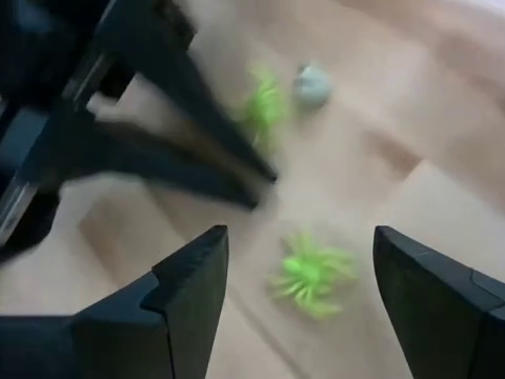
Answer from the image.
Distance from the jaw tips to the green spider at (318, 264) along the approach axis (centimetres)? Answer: 1.2 cm or so.
